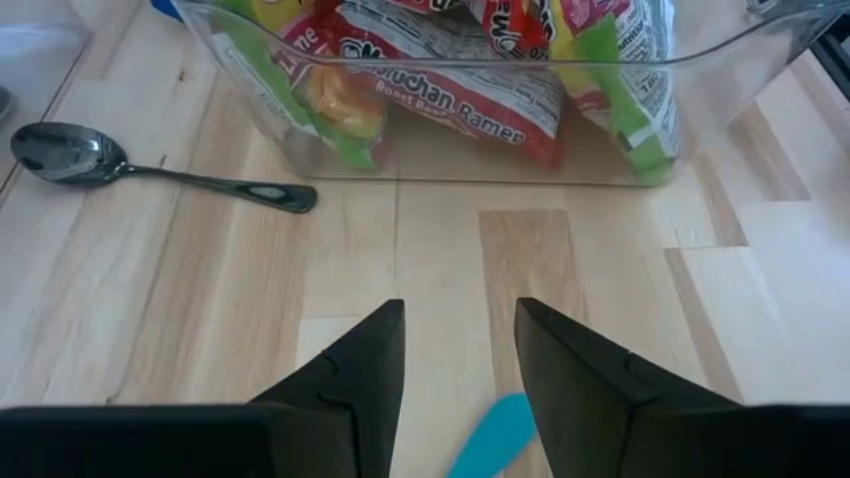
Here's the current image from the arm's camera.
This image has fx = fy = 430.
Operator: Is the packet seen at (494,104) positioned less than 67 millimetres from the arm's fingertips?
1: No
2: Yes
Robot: 1
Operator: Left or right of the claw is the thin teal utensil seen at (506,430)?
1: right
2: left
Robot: 1
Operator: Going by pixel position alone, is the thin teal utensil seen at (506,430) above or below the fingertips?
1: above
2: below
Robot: 2
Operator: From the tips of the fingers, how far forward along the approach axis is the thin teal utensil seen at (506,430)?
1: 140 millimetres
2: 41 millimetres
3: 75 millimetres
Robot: 2
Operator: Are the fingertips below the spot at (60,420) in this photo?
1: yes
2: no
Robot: 2
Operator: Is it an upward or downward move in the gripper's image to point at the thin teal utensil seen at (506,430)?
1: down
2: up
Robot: 1
